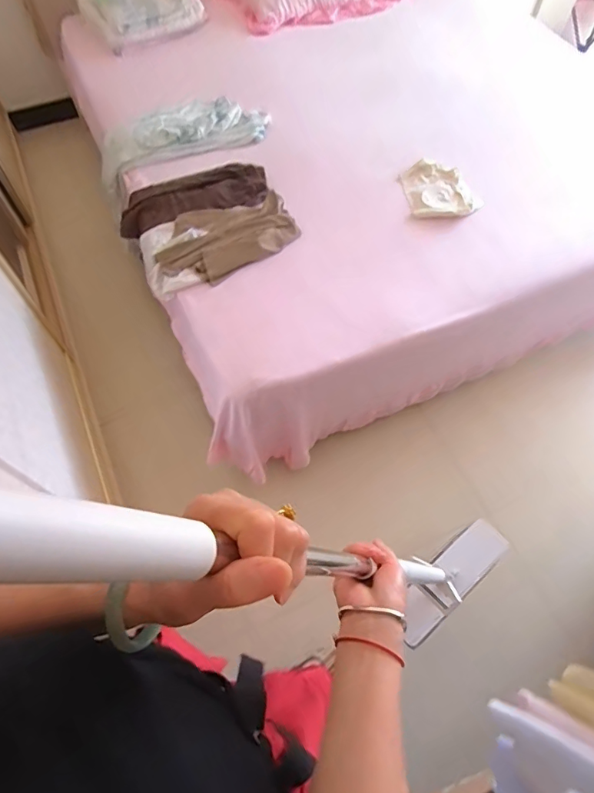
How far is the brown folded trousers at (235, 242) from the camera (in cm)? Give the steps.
Opposite edges: (159, 270), (285, 209)
True size ≈ 39.3 cm
Size in the image = sqrt((285 - 159)^2 + (270 - 209)^2) = 140 px
Focal length ≈ 470 px
Distance from the camera = focal length * true size / size in the image = 470 * 39.3 / 140 = 131.9 cm
